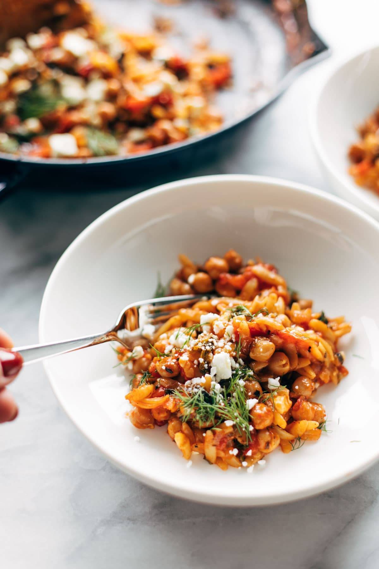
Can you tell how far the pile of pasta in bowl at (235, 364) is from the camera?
405 mm
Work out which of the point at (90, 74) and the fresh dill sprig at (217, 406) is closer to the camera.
the fresh dill sprig at (217, 406)
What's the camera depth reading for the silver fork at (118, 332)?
439 mm
